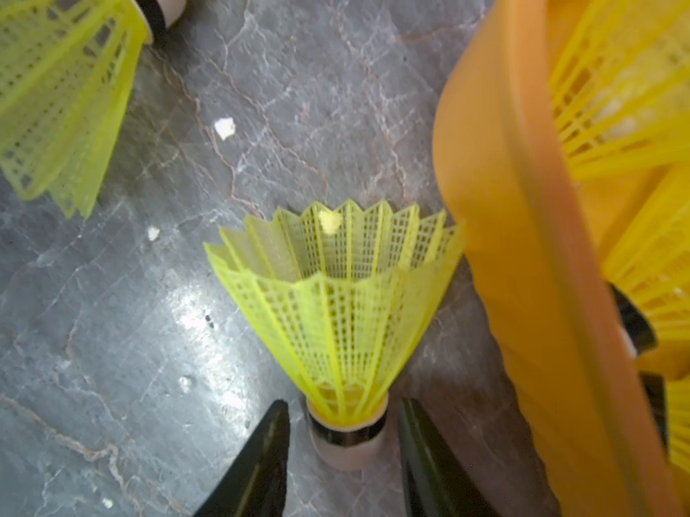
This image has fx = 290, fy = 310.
> Roughly how far is the spot at (219, 364) from the spot at (142, 337) in the actual scene? Roughly is fine.
3 cm
> I'd like the distance from the camera to the spot at (328, 190). Roughly is fine.
11 cm
> Compute the norm of the vector from the spot at (173, 243) to the spot at (368, 36). Roughly is fine.
10 cm
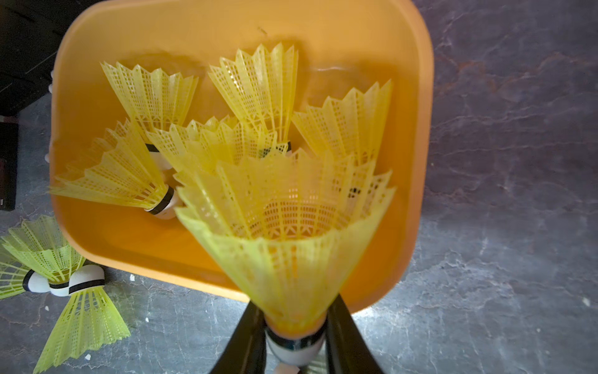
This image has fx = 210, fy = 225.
> Roughly how far is the spot at (48, 205) from the spot at (272, 299) in the actual scene? Roughly is fine.
35 cm
> I'd like the distance from the camera to the spot at (161, 326). Roughly is fine.
22 cm
> Compute the norm of the vector from the spot at (361, 348) to the spot at (512, 302). Roughly is fine.
16 cm
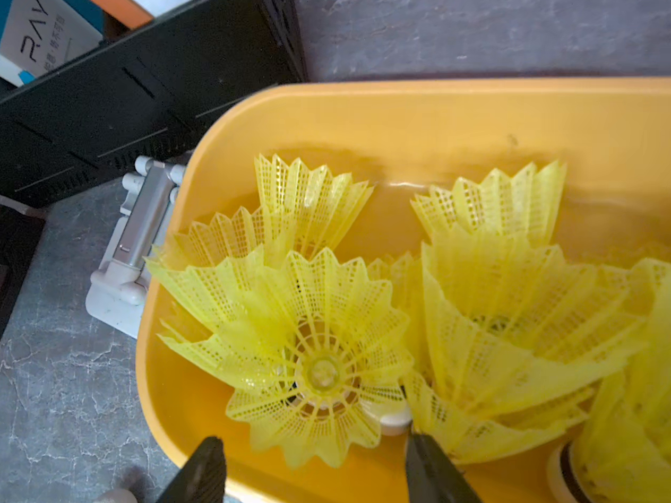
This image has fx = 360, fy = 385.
> Roughly how far is the spot at (308, 23) from the spot at (489, 251) in the actual scene? Roughly is fine.
21 cm
> I'd like the distance from the camera to the spot at (314, 185). Roughly is fine.
17 cm
> Compute the norm of the vector from the spot at (659, 345) to the spot at (314, 185). Roughly is fine.
13 cm
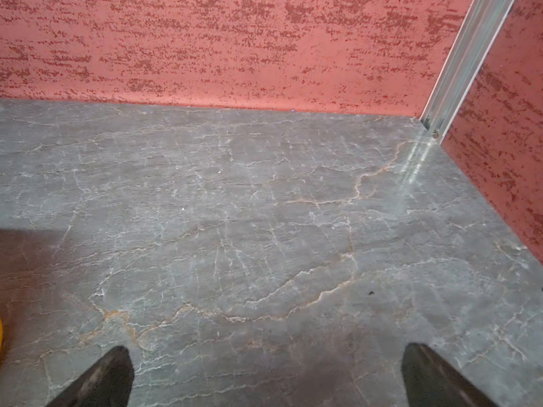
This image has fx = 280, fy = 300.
> Roughly how far is the spot at (534, 340) from the spot at (133, 262) in the actual scene? Roughly is fine.
30 cm
> I'd like the distance from the camera to the spot at (425, 92). Roughly is fine.
46 cm
> Compute the norm of the vector from the spot at (539, 349) to the spot at (425, 92). Roughly is fine.
38 cm
